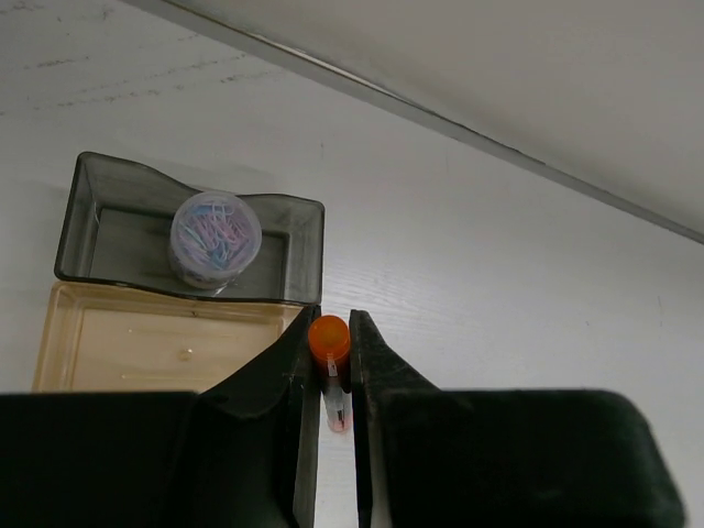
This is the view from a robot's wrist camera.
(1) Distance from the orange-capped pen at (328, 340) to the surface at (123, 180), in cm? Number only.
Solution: 24.1
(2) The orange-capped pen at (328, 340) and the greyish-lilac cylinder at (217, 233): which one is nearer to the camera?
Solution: orange-capped pen
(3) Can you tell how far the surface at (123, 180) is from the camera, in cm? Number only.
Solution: 28.4
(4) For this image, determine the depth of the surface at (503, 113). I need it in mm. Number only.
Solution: 474
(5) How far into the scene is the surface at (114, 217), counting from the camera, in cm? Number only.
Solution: 31.4
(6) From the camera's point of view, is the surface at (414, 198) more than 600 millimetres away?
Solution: No
